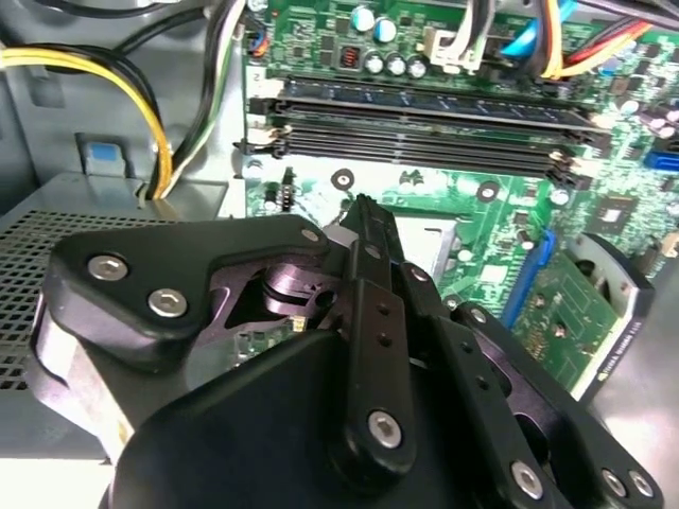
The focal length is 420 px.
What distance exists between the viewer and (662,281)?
250 millimetres

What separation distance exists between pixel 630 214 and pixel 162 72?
24.9 centimetres

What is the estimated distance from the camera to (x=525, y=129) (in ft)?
0.632

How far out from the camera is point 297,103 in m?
0.183

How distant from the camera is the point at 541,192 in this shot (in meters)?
0.218

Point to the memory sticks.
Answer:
(422, 103)

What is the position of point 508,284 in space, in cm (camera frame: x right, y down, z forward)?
(10.2, 2.0, 25.2)

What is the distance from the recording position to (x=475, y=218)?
226 millimetres

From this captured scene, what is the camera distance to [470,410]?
0.253 feet

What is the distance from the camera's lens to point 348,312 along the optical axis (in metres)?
0.093

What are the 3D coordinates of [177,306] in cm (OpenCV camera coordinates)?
(-2.7, 1.0, 7.1)

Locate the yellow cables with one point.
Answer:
(133, 94)

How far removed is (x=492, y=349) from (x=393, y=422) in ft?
0.184

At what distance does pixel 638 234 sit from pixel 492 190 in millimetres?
92

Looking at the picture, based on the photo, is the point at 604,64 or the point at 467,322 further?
the point at 604,64

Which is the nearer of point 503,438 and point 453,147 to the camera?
point 503,438

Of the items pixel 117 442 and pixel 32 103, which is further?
pixel 32 103

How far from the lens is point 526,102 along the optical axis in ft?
0.606
